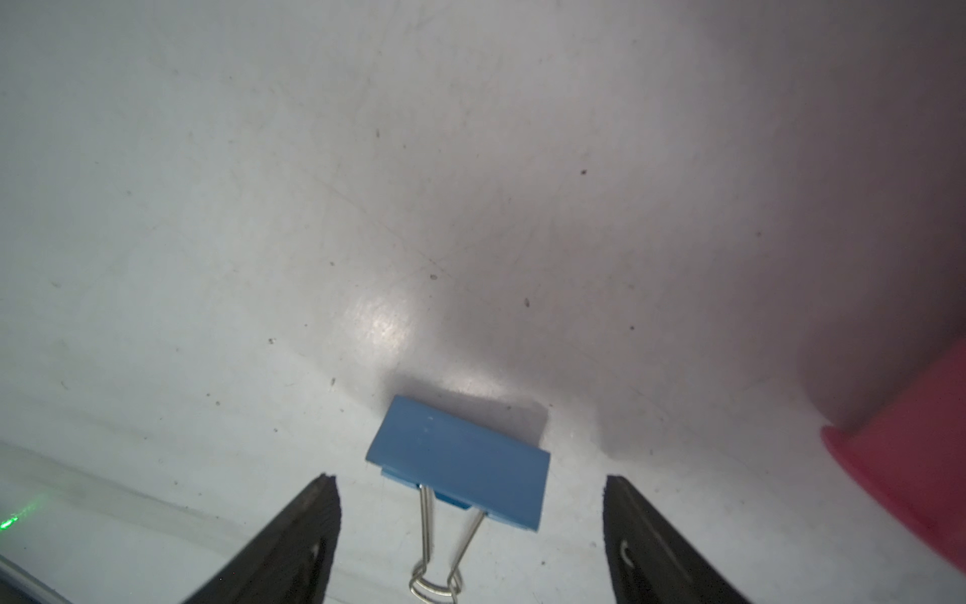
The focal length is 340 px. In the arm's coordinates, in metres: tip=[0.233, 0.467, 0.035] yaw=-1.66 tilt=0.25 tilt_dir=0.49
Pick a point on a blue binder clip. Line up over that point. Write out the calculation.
Blue binder clip: pixel (464, 464)
Where the gripper would land: (474, 495)
Offset right in the picture ≈ -0.004 m
Offset up in the picture ≈ 0.006 m
Picture right, in the arm's axes = (cos(yaw), sin(yaw)) = (cos(-1.66), sin(-1.66)) = (-0.089, -0.996)
Picture up, in the arm's axes = (-sin(yaw), cos(yaw)) = (0.996, -0.089)
Move = offset right × picture right + offset up × picture up = -0.004 × (-0.089, -0.996) + 0.006 × (0.996, -0.089) = (0.006, 0.003) m
Goal = tip + move = (0.233, 0.467) + (0.006, 0.003) = (0.239, 0.470) m
Distance to move = √(0.006² + 0.003²) = 0.007 m
Lined up already (within 0.02 m)? 0.007 < 0.02, so yes
